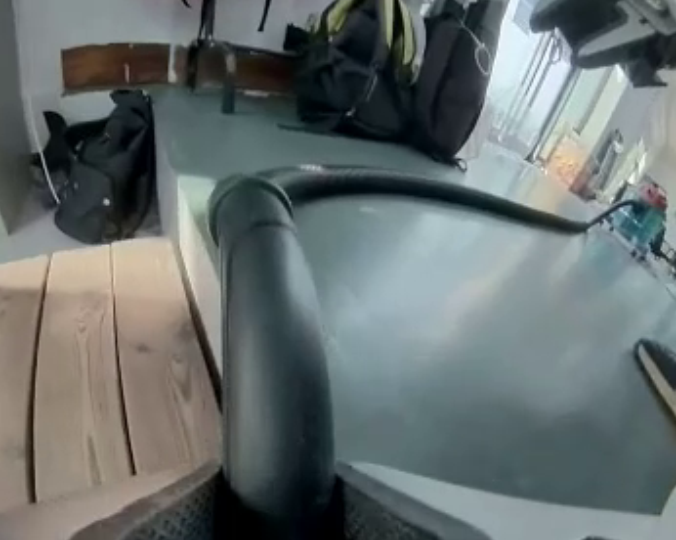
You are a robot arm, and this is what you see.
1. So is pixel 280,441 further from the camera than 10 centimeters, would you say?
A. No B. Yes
A.
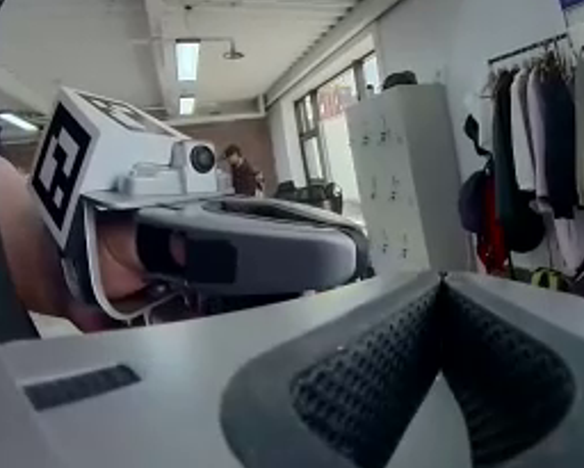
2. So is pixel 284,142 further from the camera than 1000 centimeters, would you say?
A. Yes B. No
B.
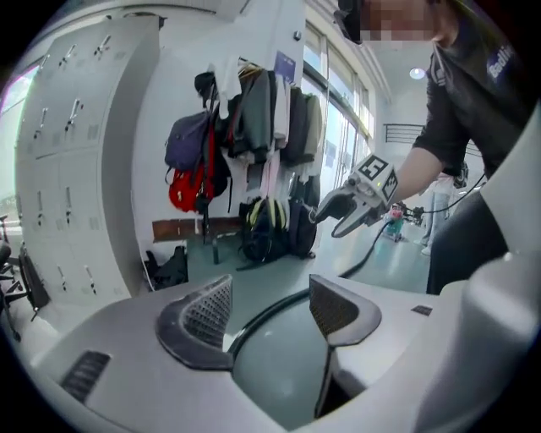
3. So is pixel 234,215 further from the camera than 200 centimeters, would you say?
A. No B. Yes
A.
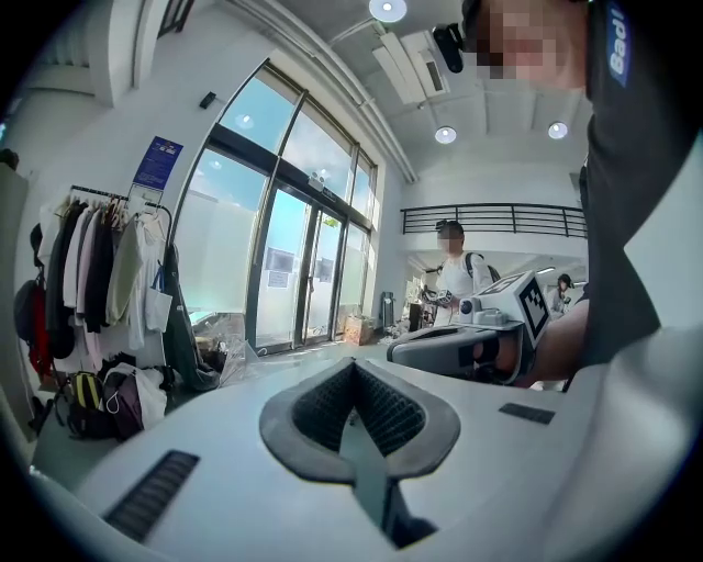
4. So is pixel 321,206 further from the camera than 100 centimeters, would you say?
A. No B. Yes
B.
